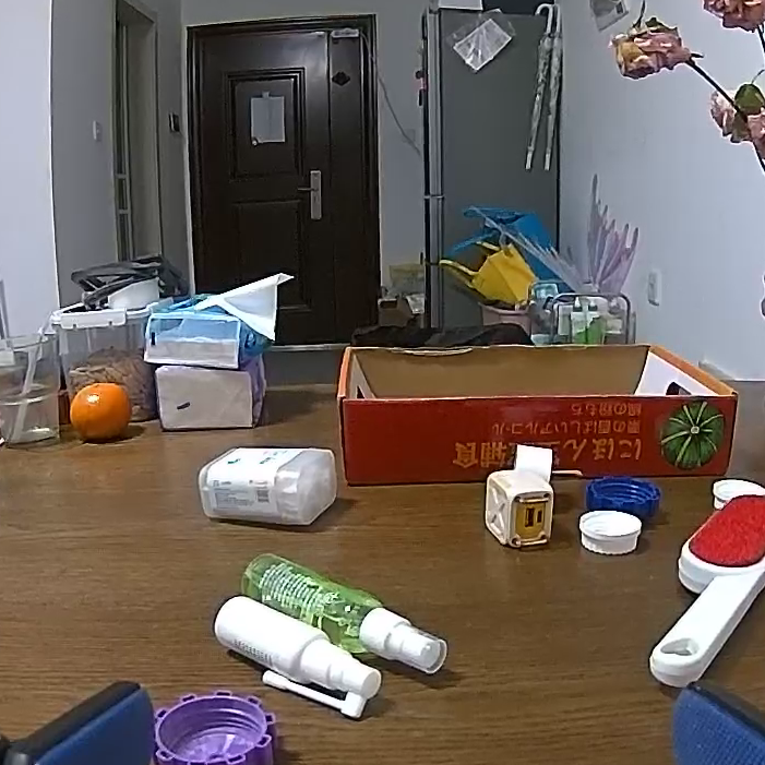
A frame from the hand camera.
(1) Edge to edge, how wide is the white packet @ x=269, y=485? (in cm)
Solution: ~5.9 cm
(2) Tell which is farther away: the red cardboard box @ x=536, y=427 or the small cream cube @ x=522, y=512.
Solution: the red cardboard box
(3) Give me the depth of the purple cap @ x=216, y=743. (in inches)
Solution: ~13.0 in
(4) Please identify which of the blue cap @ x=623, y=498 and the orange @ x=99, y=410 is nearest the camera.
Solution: the blue cap
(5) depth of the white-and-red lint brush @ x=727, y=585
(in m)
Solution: ~0.433 m
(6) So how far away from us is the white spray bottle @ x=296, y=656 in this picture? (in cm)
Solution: ~38.0 cm
